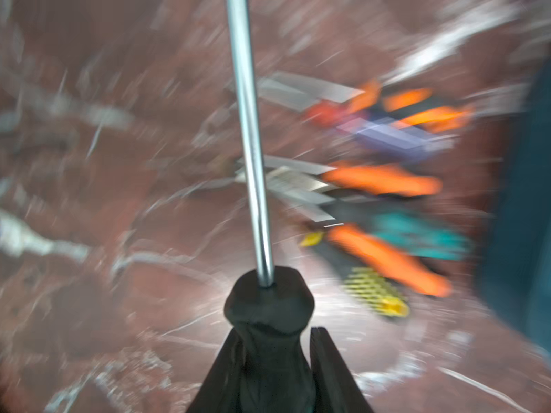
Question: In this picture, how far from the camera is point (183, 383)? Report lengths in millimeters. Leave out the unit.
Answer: 201

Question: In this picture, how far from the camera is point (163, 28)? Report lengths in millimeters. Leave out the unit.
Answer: 175

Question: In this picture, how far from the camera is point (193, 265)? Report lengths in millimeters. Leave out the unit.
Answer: 193

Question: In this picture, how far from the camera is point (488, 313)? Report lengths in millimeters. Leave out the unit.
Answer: 216

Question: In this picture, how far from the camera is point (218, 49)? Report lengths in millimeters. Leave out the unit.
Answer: 179

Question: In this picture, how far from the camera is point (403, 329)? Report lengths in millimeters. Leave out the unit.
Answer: 212

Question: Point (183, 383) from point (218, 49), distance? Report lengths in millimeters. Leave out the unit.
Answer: 262

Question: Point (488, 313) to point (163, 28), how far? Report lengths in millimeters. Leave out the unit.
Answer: 363

